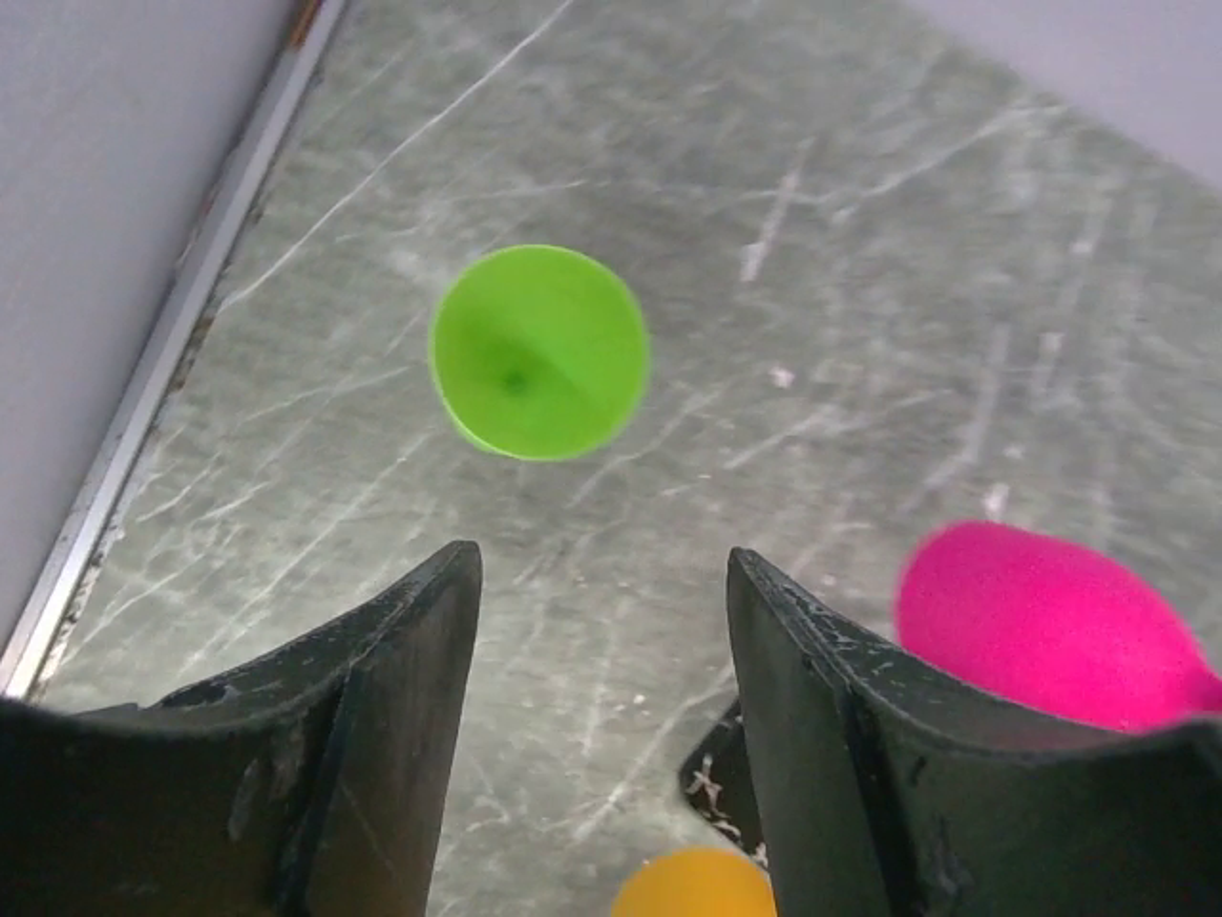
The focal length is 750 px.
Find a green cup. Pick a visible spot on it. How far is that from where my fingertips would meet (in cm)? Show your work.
Where the fingertips would meet: pixel (615, 558), depth ~ 14.9 cm
Green cup: pixel (537, 335), depth ~ 33.2 cm
Ahead = object depth - fingertip depth = 33.2 - 14.9 = 18.3 cm
Right of the fingertips ~ -3.3 cm
Down from the fingertips ~ -7.6 cm
Straight-line distance = sqrt(ahead**2 + right**2 + down**2) = sqrt(18.3**2 + (-3.3)**2 + (-7.6)**2) = 20.1 cm
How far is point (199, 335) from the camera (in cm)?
41.3
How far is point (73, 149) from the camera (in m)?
0.30
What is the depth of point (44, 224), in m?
0.30
